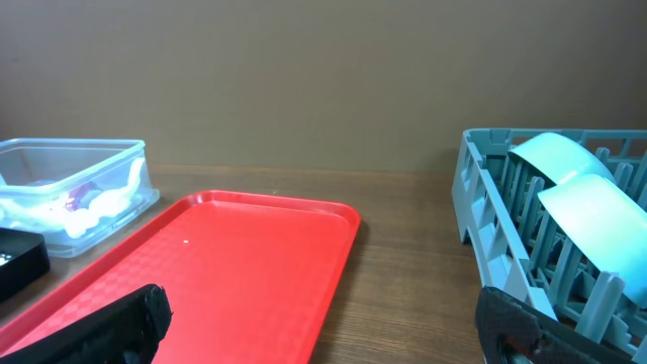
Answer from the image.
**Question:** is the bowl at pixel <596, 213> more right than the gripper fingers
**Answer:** Yes.

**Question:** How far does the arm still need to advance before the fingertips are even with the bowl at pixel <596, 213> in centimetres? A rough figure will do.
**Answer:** Measured along the approach axis, the fingertips are short of the bowl at pixel <596, 213> by 15 centimetres.

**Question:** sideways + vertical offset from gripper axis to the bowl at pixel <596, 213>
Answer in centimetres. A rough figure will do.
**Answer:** To center the bowl at pixel <596, 213> on the tool axis, the gripper moves 22 centimetres right and 6 centimetres down.

